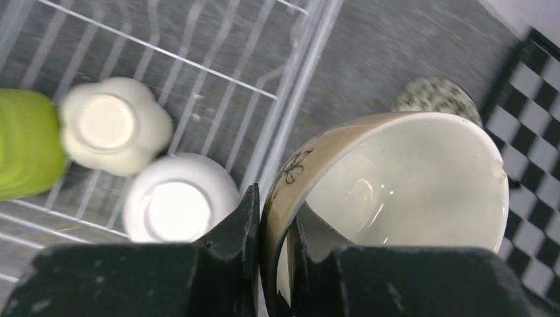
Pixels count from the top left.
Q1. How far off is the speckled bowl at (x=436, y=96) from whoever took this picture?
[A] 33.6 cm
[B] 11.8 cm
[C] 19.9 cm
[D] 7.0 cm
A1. [A] 33.6 cm

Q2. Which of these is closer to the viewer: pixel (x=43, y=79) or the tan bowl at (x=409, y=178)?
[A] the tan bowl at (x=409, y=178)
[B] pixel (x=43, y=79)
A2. [A] the tan bowl at (x=409, y=178)

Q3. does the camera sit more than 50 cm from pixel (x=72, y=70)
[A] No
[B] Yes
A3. [A] No

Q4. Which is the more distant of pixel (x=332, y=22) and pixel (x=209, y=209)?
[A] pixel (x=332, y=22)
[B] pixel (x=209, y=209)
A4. [A] pixel (x=332, y=22)

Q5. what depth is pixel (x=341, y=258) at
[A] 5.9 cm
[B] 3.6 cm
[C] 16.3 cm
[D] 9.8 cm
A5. [B] 3.6 cm

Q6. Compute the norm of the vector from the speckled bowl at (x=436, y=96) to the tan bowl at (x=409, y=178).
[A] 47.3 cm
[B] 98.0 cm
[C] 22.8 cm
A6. [C] 22.8 cm

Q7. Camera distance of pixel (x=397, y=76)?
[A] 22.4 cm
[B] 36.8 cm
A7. [B] 36.8 cm

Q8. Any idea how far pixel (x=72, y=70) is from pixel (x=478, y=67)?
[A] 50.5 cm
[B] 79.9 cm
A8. [A] 50.5 cm

